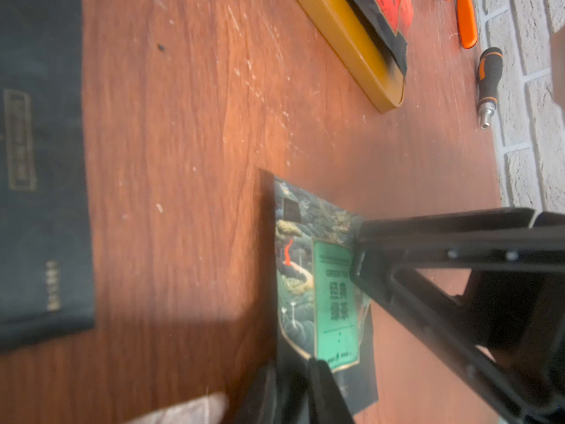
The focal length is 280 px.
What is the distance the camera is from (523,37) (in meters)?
0.526

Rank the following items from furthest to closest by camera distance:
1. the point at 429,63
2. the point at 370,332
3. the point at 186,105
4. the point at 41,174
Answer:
the point at 429,63
the point at 370,332
the point at 186,105
the point at 41,174

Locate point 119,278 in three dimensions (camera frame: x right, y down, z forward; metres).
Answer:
(-0.041, 0.016, 0.072)

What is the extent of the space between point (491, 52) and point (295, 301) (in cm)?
55.6

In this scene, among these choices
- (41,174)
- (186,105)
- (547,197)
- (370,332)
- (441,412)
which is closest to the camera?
(41,174)

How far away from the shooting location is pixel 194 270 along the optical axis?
0.086m

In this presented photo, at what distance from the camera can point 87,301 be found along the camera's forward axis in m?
0.066

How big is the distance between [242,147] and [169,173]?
0.096 ft

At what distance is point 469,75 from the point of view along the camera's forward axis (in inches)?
16.37

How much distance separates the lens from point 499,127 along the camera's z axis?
0.549 metres

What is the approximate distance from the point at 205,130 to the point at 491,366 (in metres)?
0.116

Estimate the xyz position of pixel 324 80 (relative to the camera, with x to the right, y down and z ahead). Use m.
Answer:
(0.023, -0.065, 0.146)

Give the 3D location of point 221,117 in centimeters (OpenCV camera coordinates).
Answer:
(-2.1, -3.1, 9.9)

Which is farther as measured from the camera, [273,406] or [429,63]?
[429,63]

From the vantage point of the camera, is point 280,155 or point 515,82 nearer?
point 280,155

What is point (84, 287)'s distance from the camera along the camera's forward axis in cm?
6.6

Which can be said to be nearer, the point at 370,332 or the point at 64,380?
the point at 64,380

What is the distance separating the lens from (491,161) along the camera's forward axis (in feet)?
1.549

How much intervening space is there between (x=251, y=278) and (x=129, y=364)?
41 mm

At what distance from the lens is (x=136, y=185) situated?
0.255ft

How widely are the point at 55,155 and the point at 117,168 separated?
0.042ft

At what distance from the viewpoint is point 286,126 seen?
0.121 metres
